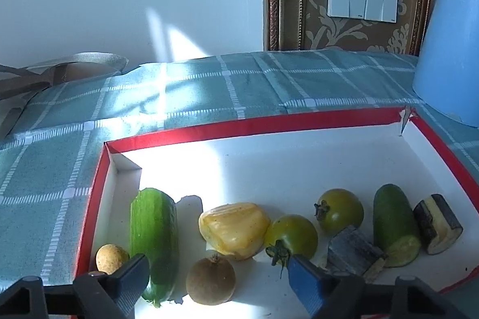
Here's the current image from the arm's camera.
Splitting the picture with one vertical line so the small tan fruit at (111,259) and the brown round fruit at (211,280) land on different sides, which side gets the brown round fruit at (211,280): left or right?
right
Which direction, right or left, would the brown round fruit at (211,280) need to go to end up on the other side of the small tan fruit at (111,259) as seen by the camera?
left
